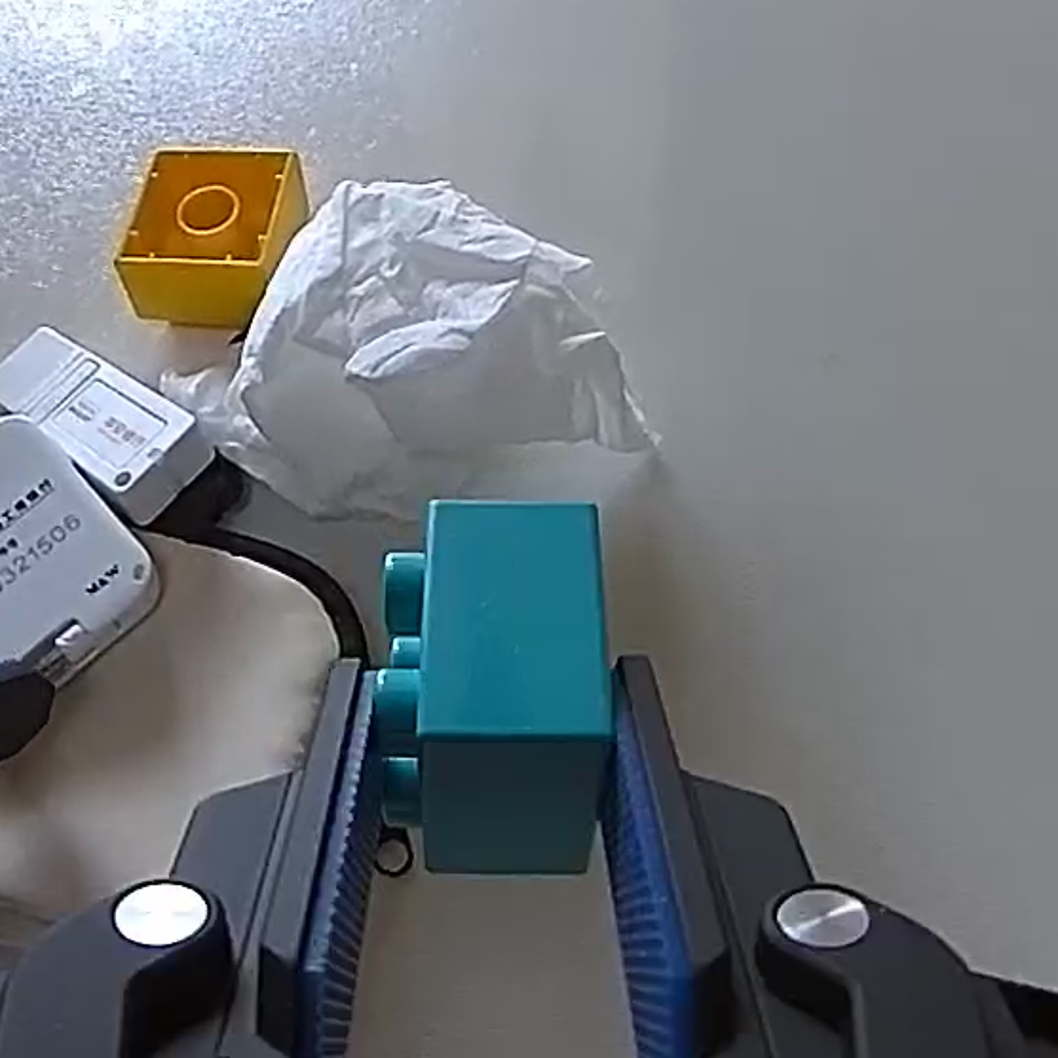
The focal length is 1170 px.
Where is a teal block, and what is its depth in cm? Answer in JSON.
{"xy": [511, 682], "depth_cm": 11.1}
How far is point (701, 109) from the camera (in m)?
0.27
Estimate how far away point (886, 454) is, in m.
0.22
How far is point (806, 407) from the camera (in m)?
0.22
